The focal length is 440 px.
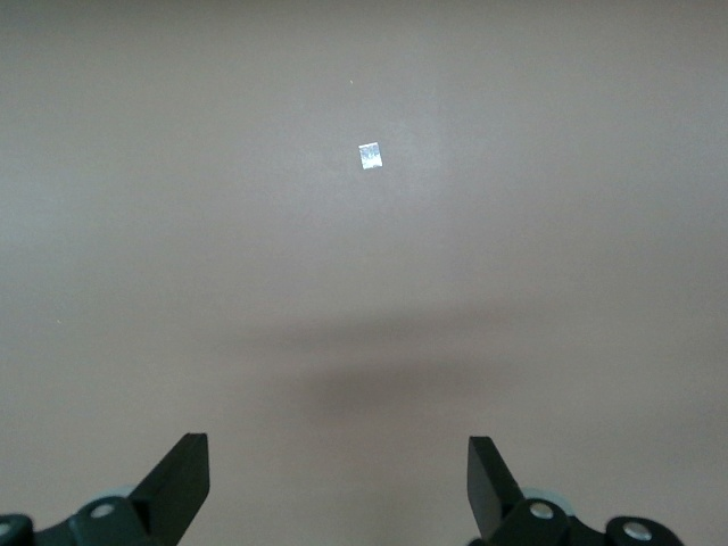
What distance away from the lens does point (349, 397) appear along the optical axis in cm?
59.5

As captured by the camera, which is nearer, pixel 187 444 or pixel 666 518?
pixel 187 444

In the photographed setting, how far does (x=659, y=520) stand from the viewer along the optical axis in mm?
599

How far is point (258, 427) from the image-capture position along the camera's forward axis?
605mm

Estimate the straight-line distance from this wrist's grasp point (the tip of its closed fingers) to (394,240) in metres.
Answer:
0.418

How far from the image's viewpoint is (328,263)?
572mm

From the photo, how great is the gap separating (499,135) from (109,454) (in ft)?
2.242

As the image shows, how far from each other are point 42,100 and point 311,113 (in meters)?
0.346

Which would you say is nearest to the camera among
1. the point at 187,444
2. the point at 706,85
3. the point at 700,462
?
the point at 187,444

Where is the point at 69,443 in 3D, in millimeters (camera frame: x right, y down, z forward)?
(-422, 234, 619)

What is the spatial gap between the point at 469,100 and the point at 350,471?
1.681 feet

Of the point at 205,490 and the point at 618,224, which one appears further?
the point at 618,224

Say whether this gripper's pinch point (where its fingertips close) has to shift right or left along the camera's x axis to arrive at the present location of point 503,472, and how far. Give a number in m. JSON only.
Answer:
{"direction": "right", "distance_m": 0.048}

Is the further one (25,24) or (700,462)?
(700,462)

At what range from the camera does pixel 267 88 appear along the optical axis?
54.7cm

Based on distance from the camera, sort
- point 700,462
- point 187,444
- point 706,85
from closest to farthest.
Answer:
point 187,444 → point 706,85 → point 700,462

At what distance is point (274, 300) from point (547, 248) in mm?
359

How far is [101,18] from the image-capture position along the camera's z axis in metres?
0.544

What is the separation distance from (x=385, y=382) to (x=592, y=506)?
0.334 metres

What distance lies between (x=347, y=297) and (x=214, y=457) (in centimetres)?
29.6

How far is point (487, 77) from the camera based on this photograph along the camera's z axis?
535 mm

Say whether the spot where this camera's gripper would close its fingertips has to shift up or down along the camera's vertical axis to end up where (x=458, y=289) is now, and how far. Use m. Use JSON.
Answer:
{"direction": "up", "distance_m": 0.047}

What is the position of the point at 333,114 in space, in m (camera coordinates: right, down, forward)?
(-0.042, -0.204, 0.548)

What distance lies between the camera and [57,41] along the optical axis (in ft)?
1.801

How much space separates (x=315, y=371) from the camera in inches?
23.30

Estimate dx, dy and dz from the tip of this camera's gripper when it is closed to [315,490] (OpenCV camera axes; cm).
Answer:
(-6.2, 23.6, 45.0)

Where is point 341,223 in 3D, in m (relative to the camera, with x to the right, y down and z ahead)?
(-0.033, -0.070, 0.565)
